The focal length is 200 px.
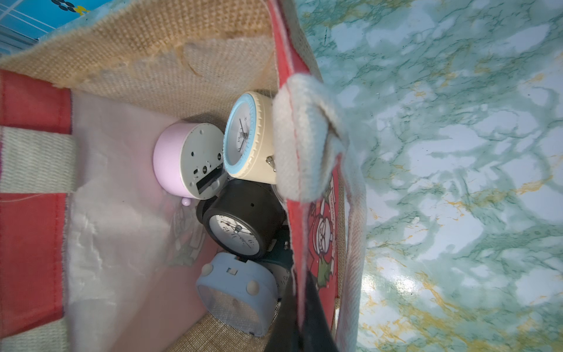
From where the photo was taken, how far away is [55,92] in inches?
4.83

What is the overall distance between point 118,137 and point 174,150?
0.142 ft

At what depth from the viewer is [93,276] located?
0.151m

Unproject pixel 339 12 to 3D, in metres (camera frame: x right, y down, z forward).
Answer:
(0.079, -0.231, 0.303)

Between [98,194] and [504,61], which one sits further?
[504,61]

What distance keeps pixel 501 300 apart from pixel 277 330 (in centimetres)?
32.7

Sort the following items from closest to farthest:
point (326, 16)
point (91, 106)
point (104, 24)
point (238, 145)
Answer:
1. point (104, 24)
2. point (91, 106)
3. point (238, 145)
4. point (326, 16)

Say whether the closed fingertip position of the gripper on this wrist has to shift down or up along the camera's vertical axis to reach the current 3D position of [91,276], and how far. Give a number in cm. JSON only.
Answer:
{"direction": "down", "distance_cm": 2.3}

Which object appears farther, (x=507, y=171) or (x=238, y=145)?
(x=507, y=171)

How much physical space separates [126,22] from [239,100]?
10.5 cm

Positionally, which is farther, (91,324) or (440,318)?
(440,318)

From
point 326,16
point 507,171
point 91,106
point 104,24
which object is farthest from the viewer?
point 326,16

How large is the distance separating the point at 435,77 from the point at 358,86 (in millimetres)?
97

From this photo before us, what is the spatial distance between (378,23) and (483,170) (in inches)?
9.12

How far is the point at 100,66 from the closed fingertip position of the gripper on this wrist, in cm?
15.2

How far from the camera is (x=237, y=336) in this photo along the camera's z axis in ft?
0.775

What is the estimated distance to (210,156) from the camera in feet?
0.768

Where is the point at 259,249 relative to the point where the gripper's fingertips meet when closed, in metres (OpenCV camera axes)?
(-0.034, 0.032, 0.134)

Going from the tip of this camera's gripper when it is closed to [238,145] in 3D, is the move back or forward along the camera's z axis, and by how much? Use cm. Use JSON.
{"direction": "forward", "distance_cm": 11.5}

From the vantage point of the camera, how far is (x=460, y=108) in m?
0.253

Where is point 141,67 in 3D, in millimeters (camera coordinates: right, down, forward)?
(-86, -58, 115)

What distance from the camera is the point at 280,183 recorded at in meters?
0.075

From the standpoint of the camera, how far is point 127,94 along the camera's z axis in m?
0.146

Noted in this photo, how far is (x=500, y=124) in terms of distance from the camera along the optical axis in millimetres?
240

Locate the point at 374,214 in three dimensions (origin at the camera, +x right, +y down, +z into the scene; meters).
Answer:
(0.122, 0.054, 0.281)

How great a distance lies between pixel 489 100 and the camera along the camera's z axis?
0.244 m

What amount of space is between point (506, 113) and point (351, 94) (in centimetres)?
18.5
